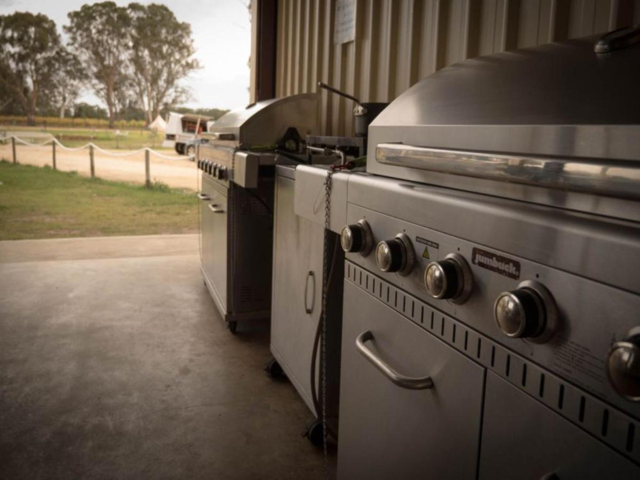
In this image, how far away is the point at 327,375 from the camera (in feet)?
6.00

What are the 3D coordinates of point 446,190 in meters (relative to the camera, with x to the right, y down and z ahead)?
(0.23, -0.09, 0.95)

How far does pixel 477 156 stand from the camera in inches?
33.0

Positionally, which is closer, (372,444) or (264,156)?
(372,444)

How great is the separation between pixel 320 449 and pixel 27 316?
214cm

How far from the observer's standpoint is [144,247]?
4.96 m

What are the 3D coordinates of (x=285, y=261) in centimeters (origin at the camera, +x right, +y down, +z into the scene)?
(-14, 8, 211)

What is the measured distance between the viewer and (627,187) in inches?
23.7

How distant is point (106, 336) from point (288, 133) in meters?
1.45

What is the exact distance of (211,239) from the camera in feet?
10.8

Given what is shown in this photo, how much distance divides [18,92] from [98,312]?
211 inches

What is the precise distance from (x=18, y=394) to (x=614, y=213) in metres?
2.32

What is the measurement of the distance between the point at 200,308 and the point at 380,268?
2492 mm

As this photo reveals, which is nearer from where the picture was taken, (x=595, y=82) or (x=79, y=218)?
(x=595, y=82)

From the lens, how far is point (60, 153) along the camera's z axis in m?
9.28

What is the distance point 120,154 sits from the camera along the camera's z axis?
7867 mm

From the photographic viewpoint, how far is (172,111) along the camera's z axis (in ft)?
39.8

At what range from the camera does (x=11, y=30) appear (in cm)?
708

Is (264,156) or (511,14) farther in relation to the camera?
(264,156)

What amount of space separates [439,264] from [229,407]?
152 cm

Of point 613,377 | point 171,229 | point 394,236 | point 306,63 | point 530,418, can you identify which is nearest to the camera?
point 613,377

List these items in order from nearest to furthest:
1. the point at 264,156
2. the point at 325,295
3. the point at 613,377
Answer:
the point at 613,377 → the point at 325,295 → the point at 264,156

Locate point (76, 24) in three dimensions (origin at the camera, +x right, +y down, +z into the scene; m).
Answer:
(-3.79, -3.35, 8.30)
